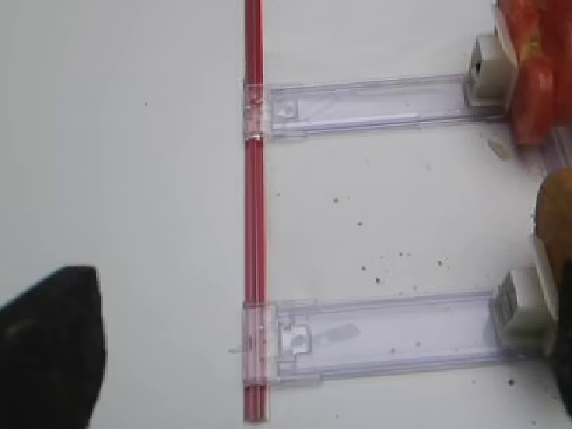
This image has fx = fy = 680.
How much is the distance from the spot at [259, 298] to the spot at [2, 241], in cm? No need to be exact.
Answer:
Around 15 centimetres, point to point.
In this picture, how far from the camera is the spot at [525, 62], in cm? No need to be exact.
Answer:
Somewhere near 34 centimetres.
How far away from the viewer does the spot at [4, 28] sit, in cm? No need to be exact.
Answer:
Looks like 46 centimetres.
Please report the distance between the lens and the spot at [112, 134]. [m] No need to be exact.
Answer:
I'd say 0.41 metres.
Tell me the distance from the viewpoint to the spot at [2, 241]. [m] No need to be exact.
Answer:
Roughly 0.38 metres from the viewpoint.
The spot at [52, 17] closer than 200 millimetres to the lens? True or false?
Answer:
false
